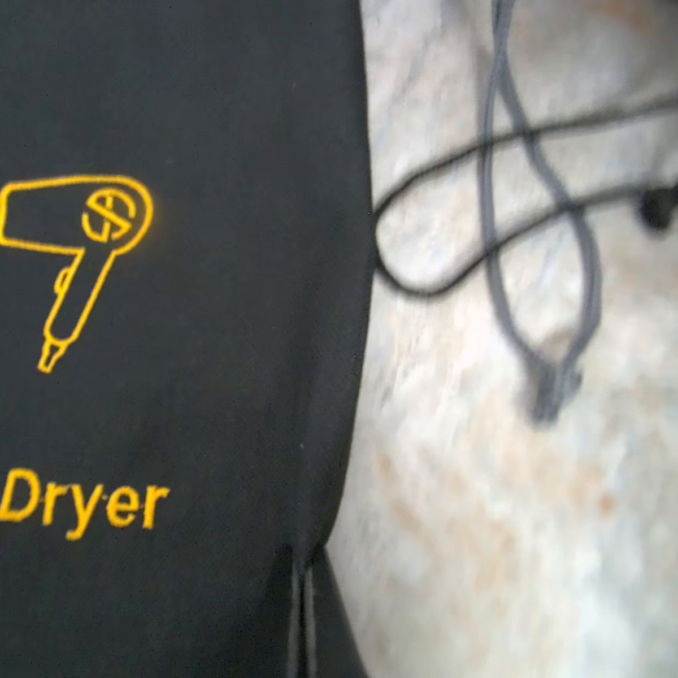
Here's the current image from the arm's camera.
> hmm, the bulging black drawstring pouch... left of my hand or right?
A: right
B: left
B: left
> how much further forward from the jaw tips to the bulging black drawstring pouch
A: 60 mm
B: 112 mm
A: 60 mm
